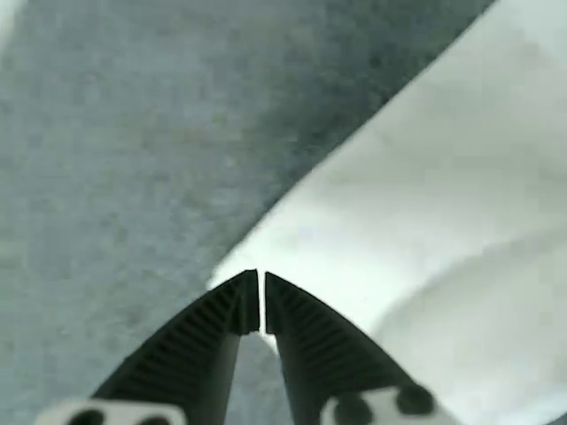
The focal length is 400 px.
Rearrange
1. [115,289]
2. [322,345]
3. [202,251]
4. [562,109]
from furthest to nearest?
1. [115,289]
2. [202,251]
3. [562,109]
4. [322,345]

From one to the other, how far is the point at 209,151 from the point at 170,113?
31 millimetres

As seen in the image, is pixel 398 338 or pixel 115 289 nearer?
pixel 398 338

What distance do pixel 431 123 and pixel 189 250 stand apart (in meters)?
0.131

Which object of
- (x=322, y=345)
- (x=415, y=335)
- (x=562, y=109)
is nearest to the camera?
(x=322, y=345)

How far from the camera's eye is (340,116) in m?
0.175

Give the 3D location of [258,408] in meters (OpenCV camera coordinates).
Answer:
(-0.012, 0.097, 0.200)

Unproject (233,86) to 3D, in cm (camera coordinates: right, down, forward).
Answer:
(-2.4, -6.2, 19.4)

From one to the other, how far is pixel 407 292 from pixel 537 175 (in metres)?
0.066

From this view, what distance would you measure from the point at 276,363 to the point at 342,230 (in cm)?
7.3

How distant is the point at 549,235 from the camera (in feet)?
0.486

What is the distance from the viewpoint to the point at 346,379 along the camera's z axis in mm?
86

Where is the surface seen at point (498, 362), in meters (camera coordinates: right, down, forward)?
(0.085, 0.059, 0.158)

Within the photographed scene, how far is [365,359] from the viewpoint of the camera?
0.091 metres

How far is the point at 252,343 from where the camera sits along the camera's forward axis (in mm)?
198

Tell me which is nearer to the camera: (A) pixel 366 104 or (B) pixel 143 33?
(A) pixel 366 104

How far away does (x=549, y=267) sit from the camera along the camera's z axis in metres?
0.149

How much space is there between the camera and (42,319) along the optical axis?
257 mm

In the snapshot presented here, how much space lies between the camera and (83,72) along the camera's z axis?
0.230 metres

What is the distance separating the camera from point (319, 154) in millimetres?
179

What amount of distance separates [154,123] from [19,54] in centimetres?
11.5

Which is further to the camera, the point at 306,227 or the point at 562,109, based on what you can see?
the point at 306,227

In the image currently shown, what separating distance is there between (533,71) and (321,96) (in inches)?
3.19
